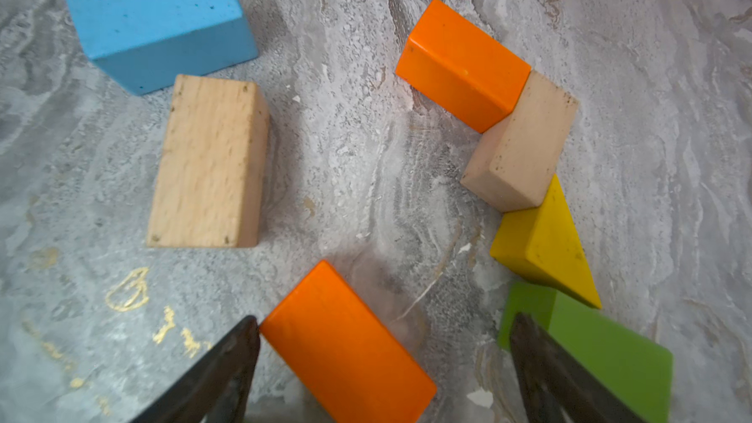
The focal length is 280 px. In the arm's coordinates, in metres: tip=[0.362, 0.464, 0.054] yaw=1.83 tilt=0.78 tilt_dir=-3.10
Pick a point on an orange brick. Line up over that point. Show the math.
Orange brick: pixel (345, 349)
Spot straight below the gripper: (386, 327)
Offset right in the image ≈ -0.014 m
Offset up in the image ≈ -0.007 m
Image right, in the arm's axes = (cos(yaw), sin(yaw)) = (cos(1.83), sin(1.83)) = (-0.256, 0.967)
Image up, in the arm's axes = (-sin(yaw), cos(yaw)) = (-0.967, -0.256)
Move = offset right × image right + offset up × image up = -0.014 × (-0.256, 0.967) + (-0.007) × (-0.967, -0.256) = (0.010, -0.012) m
Target = tip + move = (0.362, 0.464) + (0.010, -0.012) = (0.372, 0.452) m
Distance to move = √(0.010² + (-0.012)²) = 0.016 m
Already lined up (within 0.02 m)? 0.016 < 0.02, so yes
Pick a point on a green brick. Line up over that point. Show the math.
Green brick: pixel (612, 349)
Spot straight below the gripper: (386, 327)
Offset right in the image ≈ 0.095 m
Offset up in the image ≈ -0.011 m
Image right, in the arm's axes = (cos(yaw), sin(yaw)) = (cos(1.83), sin(1.83)) = (-0.256, 0.967)
Image up, in the arm's axes = (-sin(yaw), cos(yaw)) = (-0.967, -0.256)
Move = offset right × image right + offset up × image up = 0.095 × (-0.256, 0.967) + (-0.011) × (-0.967, -0.256) = (-0.014, 0.095) m
Target = tip + move = (0.362, 0.464) + (-0.014, 0.095) = (0.348, 0.559) m
Distance to move = √((-0.014)² + 0.095²) = 0.096 m
Already lined up (within 0.02 m)? 0.096 ≥ 0.02, so no
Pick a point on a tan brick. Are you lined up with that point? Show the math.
Tan brick: pixel (209, 161)
Spot straight below the gripper: (386, 327)
Offset right in the image ≈ -0.065 m
Offset up in the image ≈ 0.052 m
Image right, in the arm's axes = (cos(yaw), sin(yaw)) = (cos(1.83), sin(1.83)) = (-0.256, 0.967)
Image up, in the arm's axes = (-sin(yaw), cos(yaw)) = (-0.967, -0.256)
Move = offset right × image right + offset up × image up = -0.065 × (-0.256, 0.967) + 0.052 × (-0.967, -0.256) = (-0.034, -0.076) m
Target = tip + move = (0.362, 0.464) + (-0.034, -0.076) = (0.328, 0.388) m
Distance to move = √((-0.034)² + (-0.076)²) = 0.083 m
Lined up (within 0.02 m)? 0.083 ≥ 0.02, so no
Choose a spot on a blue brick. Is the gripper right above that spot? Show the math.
Blue brick: pixel (161, 23)
Spot straight below the gripper: (386, 327)
Offset right in the image ≈ -0.090 m
Offset up in the image ≈ 0.102 m
Image right, in the arm's axes = (cos(yaw), sin(yaw)) = (cos(1.83), sin(1.83)) = (-0.256, 0.967)
Image up, in the arm's axes = (-sin(yaw), cos(yaw)) = (-0.967, -0.256)
Move = offset right × image right + offset up × image up = -0.090 × (-0.256, 0.967) + 0.102 × (-0.967, -0.256) = (-0.076, -0.113) m
Target = tip + move = (0.362, 0.464) + (-0.076, -0.113) = (0.286, 0.351) m
Distance to move = √((-0.076)² + (-0.113)²) = 0.136 m
Lined up (within 0.02 m)? 0.136 ≥ 0.02, so no
